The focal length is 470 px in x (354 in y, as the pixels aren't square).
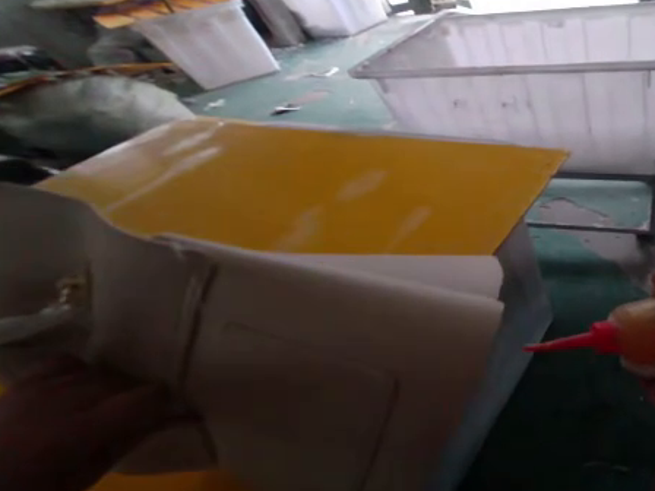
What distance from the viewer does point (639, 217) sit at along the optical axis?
119.7 cm

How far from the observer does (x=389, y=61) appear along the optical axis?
3.657ft

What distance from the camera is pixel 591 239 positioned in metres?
1.22

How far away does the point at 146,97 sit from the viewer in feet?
10.65

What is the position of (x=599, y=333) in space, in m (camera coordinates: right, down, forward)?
(0.201, 0.100, 0.338)

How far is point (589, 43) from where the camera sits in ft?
3.30

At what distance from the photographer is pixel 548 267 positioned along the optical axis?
120.8 centimetres

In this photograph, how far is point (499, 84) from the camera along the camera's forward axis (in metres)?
0.84

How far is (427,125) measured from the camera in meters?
1.04

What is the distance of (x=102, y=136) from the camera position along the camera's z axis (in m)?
3.21
